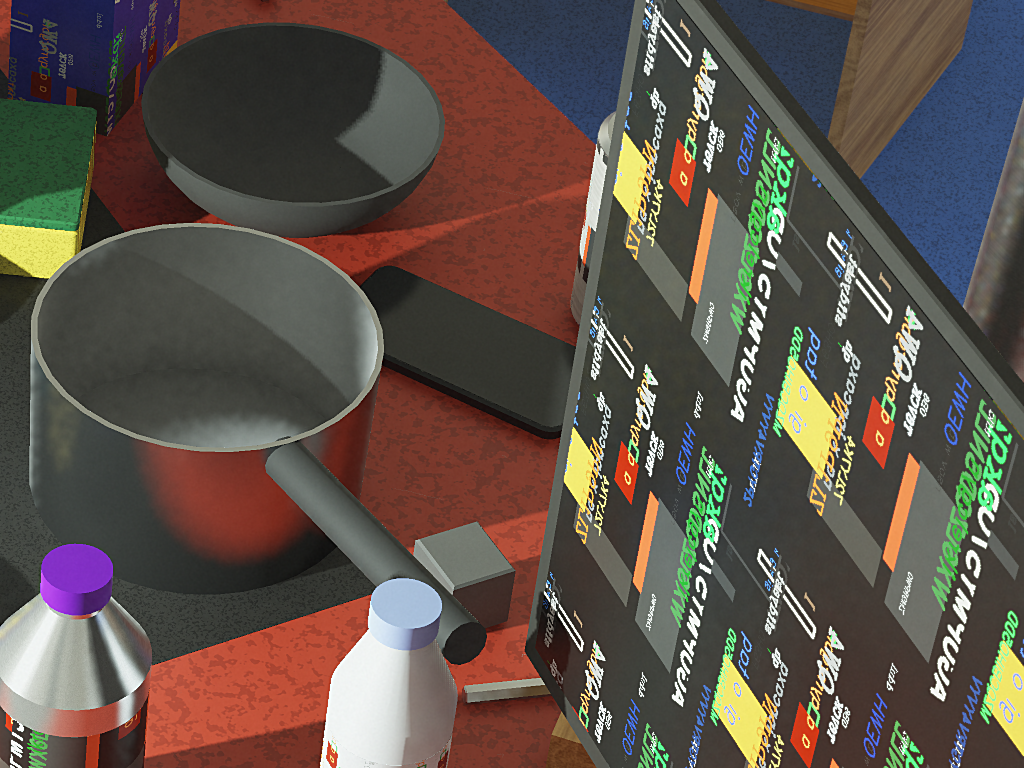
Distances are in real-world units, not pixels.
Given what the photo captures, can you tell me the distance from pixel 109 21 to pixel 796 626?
759mm

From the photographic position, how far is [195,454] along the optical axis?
5.748ft

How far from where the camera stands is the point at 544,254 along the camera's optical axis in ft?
6.710

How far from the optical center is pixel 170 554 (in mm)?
1797

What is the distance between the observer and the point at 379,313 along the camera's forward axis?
1.978 meters

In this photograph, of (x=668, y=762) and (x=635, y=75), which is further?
(x=668, y=762)

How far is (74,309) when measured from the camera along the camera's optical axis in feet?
6.115

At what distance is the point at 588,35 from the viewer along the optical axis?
3.850 metres

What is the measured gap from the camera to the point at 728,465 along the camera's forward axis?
1.427 meters

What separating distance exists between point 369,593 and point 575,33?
207.6 cm

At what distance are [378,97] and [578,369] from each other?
1.897 feet

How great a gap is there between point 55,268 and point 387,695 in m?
0.469

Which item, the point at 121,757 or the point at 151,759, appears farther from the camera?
the point at 151,759

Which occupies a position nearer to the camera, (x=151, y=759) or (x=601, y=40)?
(x=151, y=759)

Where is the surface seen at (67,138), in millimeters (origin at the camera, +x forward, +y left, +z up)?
(2007, 237, 131)

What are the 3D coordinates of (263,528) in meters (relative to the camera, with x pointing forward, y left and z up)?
(1.795, 0.118, -0.069)

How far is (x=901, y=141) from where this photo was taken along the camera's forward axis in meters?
3.775
